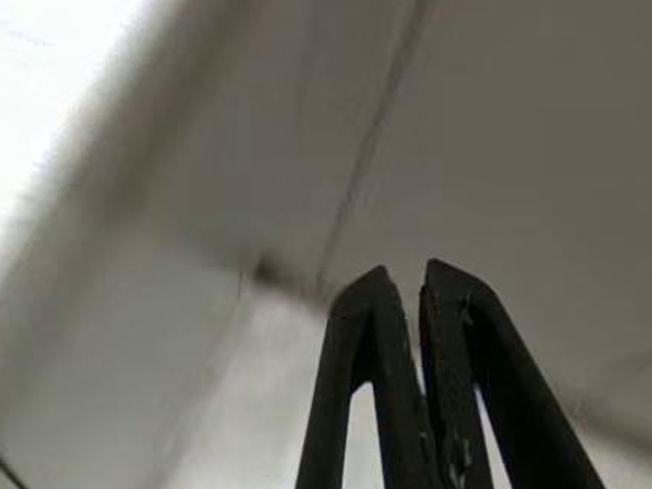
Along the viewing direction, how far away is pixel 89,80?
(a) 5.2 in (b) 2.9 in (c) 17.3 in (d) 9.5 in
d
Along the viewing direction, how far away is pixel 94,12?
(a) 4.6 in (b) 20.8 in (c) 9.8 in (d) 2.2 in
c
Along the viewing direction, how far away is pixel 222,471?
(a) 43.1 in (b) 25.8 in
a
